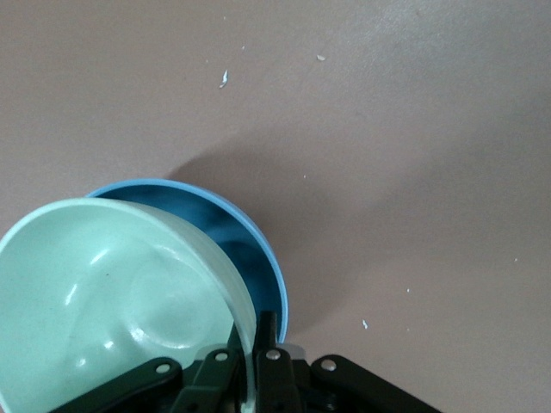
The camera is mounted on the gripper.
When you look at this picture and think about how far things are from the camera, which would you say is nearer, the surface at 124,223 or the blue bowl at 249,250?
Answer:
surface at 124,223
Is the surface at 462,330 at a shallower depth than the green bowl at 112,292?
Answer:
no
In three-dimensional space, how far apart are the blue bowl at 249,250 and the surface at 381,180? Measure in inches. Number only.
Answer:
3.6
Guess how far the surface at 411,371 is from the lens. Measure in inches. Number only.
Answer:
9.0
